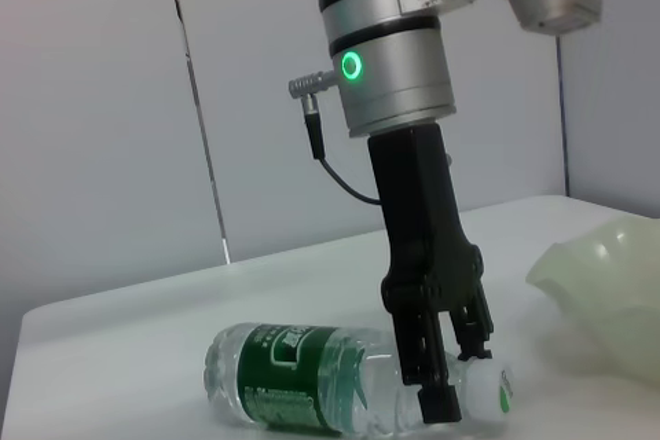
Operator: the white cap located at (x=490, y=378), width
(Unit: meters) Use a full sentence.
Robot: Measured across, the white cap located at (x=490, y=378) comes to 0.024 m.
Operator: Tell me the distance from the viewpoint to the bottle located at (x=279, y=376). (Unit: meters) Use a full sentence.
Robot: The depth of the bottle located at (x=279, y=376) is 0.465 m.
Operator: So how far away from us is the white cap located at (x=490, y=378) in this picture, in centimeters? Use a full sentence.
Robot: The range from the camera to the white cap located at (x=490, y=378) is 42.5 cm.
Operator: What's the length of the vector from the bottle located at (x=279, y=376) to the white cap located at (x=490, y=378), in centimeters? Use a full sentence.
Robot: A string stretched from the bottle located at (x=279, y=376) to the white cap located at (x=490, y=378) would measure 11.6 cm.
